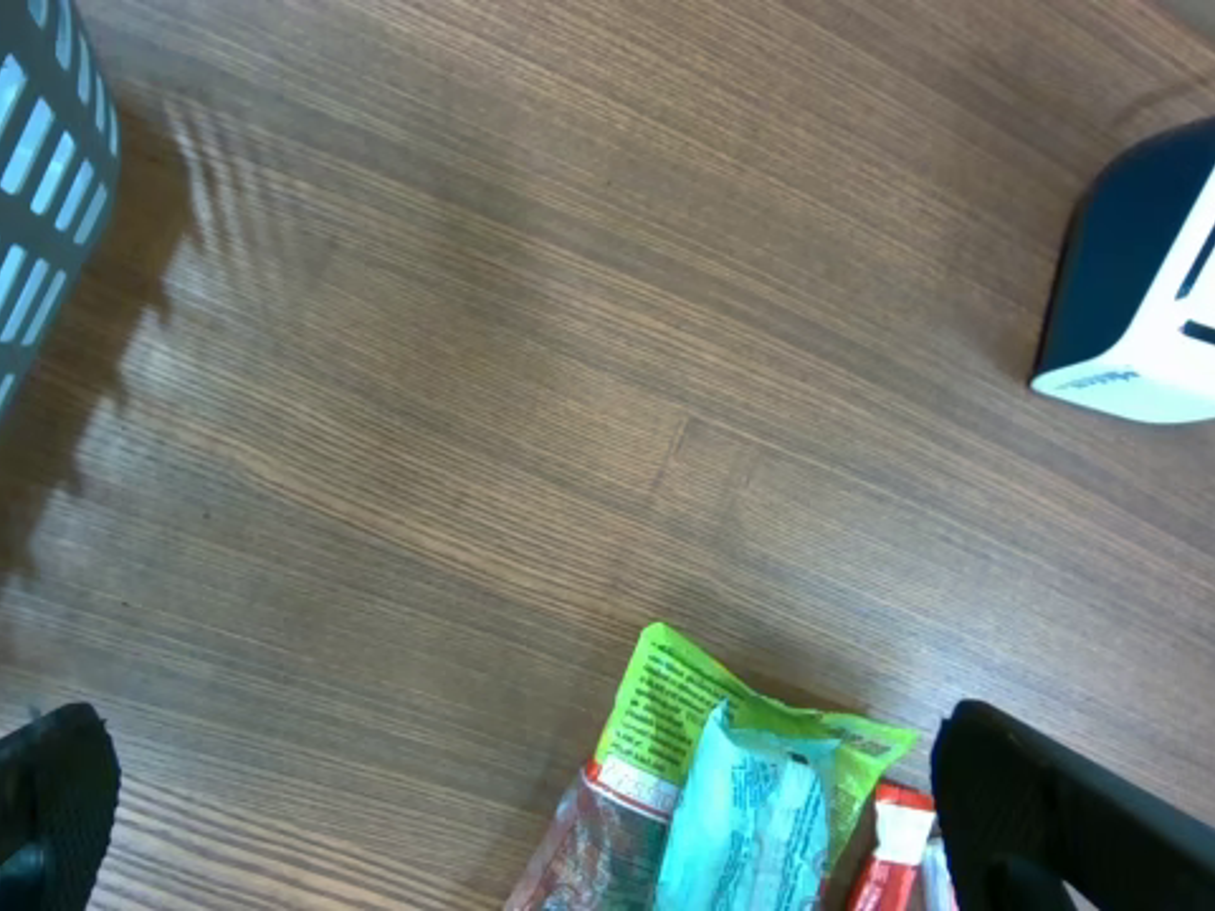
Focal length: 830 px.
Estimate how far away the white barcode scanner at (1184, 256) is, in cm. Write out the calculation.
Actual size ≈ 12.5 cm
Edge pixels: (1184, 127), (1184, 421)
Apparent size = 421 - 127 = 294 px
Depth = focal length * actual size / apparent size = 830 * 12.5 / 294 = 35.3 cm
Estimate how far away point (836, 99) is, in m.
0.364
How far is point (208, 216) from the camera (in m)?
0.315
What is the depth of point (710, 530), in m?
0.360
